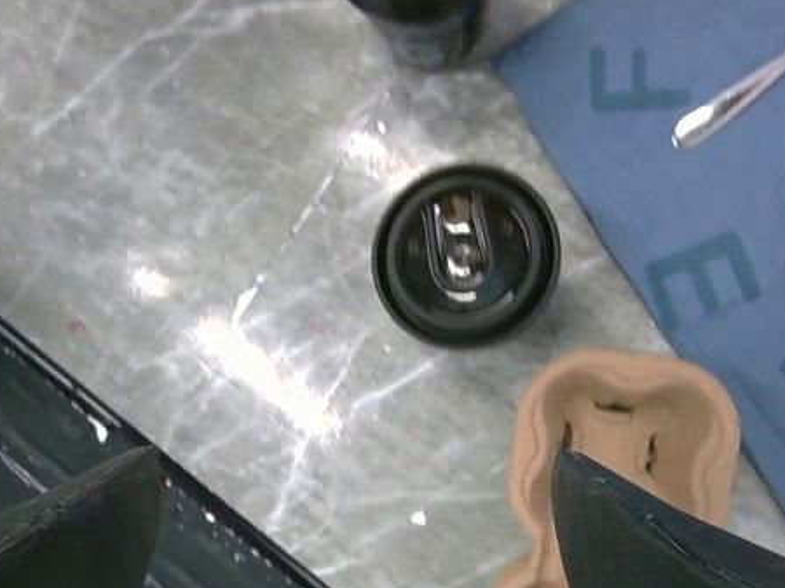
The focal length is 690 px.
Sweeping a ruler's edge top-to-bottom across the picture, which object does it meet first, the lidless black cup at pixel (428,9) or the lid at pixel (466,255)?
Answer: The lidless black cup.
Which of the lid at pixel (466,255) or the lidless black cup at pixel (428,9) has the larger y coordinate if y increases upward in the image?
Answer: The lidless black cup.
